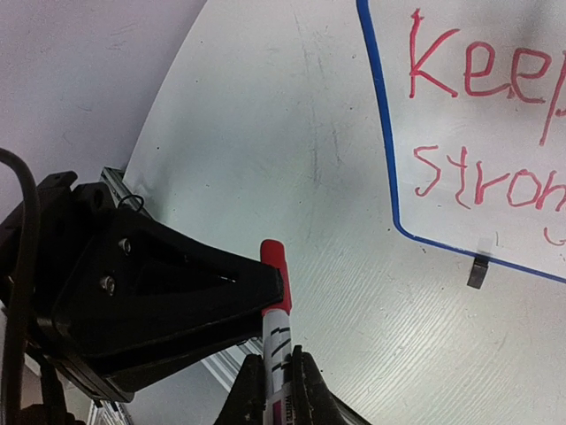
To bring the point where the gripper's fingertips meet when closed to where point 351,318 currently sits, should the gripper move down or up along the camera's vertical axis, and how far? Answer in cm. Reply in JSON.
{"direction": "down", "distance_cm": 5.4}

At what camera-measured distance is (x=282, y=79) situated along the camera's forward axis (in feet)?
1.17

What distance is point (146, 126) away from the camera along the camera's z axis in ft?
1.72

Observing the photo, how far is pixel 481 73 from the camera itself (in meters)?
0.11

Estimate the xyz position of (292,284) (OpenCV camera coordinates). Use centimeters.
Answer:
(1.8, 7.7, 33.4)

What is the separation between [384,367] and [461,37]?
286 mm

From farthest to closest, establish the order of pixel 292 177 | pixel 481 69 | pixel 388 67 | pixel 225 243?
pixel 225 243
pixel 292 177
pixel 388 67
pixel 481 69

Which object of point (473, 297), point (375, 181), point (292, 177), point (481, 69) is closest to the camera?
point (481, 69)

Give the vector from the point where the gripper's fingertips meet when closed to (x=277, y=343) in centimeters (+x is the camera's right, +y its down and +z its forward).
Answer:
(-0.2, -0.8, 0.3)

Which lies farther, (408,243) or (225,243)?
(225,243)

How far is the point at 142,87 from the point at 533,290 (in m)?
0.65

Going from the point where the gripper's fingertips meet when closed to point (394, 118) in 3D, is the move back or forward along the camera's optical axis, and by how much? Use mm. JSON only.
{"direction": "forward", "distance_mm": 70}

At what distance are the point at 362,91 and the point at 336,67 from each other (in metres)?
0.05

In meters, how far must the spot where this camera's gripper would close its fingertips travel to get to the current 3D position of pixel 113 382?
0.07

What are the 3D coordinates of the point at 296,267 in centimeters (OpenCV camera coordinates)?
(2.3, 5.7, 33.2)

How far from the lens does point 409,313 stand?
262 mm

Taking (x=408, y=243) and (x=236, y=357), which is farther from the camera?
(x=236, y=357)

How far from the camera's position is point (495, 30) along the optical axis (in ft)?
0.30

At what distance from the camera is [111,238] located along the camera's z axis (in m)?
0.11

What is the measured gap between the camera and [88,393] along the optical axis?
11.4 centimetres

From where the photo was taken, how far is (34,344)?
3.52 inches

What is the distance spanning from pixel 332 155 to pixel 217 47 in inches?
11.10

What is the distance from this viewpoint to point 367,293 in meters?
0.29

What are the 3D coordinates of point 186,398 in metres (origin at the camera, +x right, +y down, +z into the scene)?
(-0.146, 0.297, 0.420)

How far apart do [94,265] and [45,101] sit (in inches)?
18.94

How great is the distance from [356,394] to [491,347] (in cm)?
14.7

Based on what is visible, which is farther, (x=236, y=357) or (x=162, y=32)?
(x=162, y=32)
